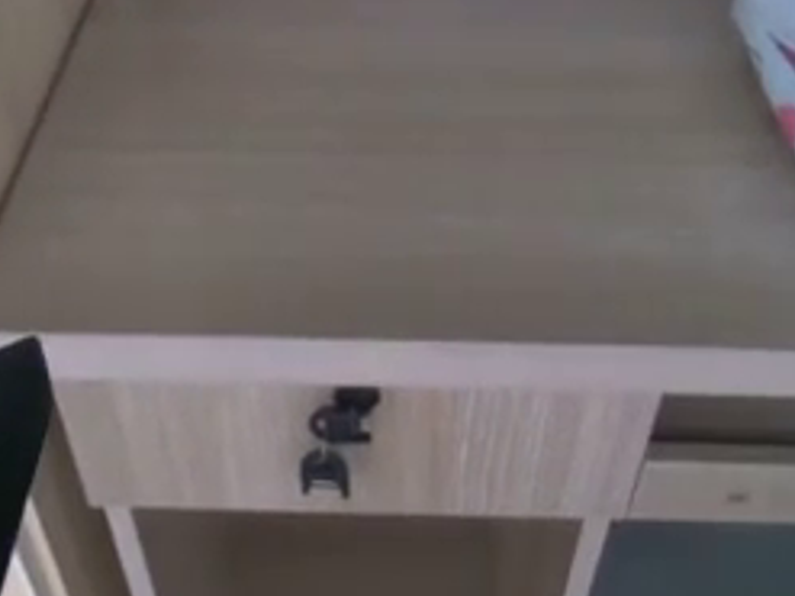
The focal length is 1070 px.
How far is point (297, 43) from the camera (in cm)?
61.1
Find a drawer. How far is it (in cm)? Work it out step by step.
Location: (181, 446)
Endpoints: (71, 444), (640, 455)
Span in pixels = sqrt((640 - 71)^2 + (455 - 444)^2) = 569 px
Actual span: about 28.4 cm
Distance = focal length * actual span / span in pixels = 1070 * 28.4 / 569 = 53.4 cm
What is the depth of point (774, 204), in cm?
52.2
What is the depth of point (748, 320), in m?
0.47
